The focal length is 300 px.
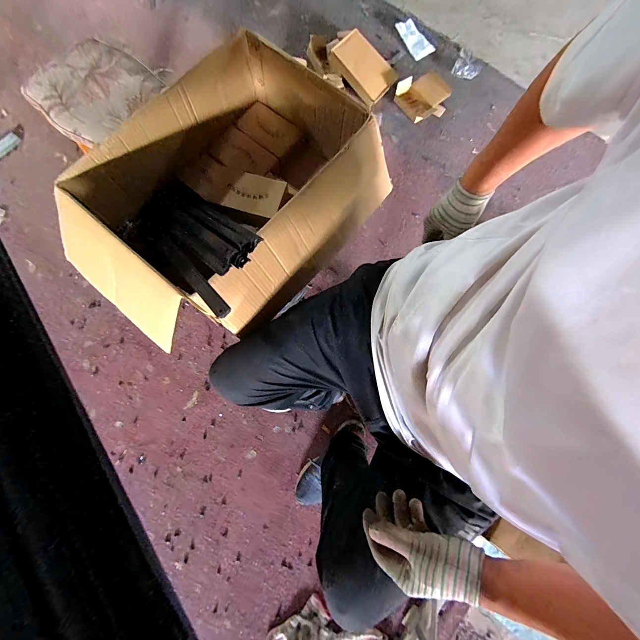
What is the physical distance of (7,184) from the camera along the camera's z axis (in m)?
1.132

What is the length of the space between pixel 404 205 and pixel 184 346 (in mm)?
982

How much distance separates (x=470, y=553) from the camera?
0.367 meters

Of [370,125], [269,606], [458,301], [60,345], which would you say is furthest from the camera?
[60,345]

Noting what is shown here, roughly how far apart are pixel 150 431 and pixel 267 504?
0.432 m

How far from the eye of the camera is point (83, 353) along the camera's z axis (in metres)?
1.001

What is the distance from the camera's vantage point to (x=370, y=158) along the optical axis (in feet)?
1.907

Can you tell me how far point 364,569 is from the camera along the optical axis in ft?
1.609

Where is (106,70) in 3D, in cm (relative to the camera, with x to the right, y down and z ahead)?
(-60.0, -70.2, 83.9)

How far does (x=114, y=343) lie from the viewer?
3.304 feet

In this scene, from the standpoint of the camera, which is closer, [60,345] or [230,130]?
[230,130]

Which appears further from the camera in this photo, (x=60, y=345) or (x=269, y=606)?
(x=60, y=345)

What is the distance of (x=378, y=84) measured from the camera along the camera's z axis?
1.265 m

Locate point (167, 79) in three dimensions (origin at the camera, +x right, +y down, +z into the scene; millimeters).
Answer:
(-700, -1104, 1367)

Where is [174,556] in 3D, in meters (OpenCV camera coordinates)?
(-0.422, 0.683, 0.862)

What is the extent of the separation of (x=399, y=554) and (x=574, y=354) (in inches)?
13.91

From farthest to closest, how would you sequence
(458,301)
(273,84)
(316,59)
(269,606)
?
(316,59) > (269,606) > (273,84) > (458,301)

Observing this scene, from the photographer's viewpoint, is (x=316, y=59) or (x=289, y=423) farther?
(x=316, y=59)

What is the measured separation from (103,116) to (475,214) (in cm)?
96.6

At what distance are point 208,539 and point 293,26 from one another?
2.057 m

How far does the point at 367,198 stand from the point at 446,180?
31.06 inches

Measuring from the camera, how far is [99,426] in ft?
3.022

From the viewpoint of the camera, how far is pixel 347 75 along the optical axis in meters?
1.258
